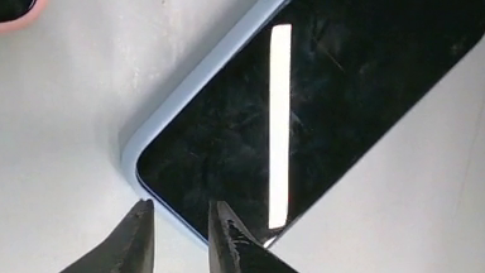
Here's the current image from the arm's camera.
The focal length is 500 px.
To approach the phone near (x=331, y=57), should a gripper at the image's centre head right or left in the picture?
right

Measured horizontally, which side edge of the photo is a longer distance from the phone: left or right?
left

